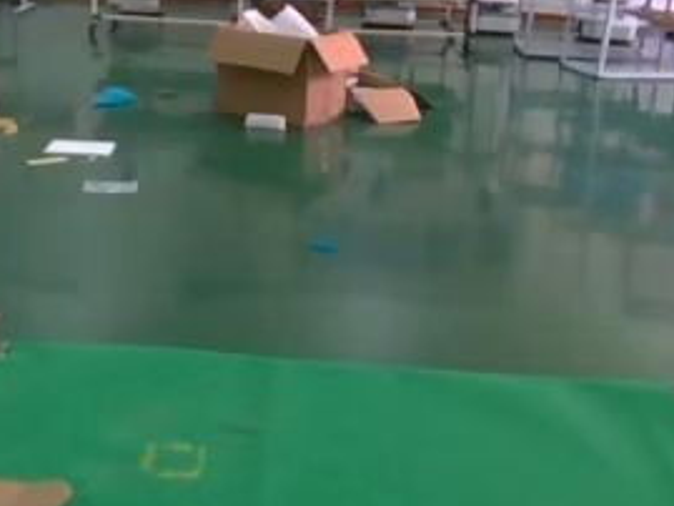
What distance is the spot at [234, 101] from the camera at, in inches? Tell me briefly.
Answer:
From the viewpoint of this photo, the spot at [234, 101] is 172 inches away.
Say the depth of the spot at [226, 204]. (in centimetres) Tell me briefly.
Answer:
From where the picture was taken, the spot at [226, 204] is about 346 centimetres away.
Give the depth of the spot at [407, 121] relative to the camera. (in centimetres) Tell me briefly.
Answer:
Relative to the camera, the spot at [407, 121] sits at a depth of 465 centimetres.
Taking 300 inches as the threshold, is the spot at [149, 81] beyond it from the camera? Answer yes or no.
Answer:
No.
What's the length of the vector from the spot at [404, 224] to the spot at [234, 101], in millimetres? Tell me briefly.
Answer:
The estimated distance from the spot at [234, 101] to the spot at [404, 224] is 1312 millimetres.
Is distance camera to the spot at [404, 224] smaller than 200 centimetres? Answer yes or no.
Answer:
No.
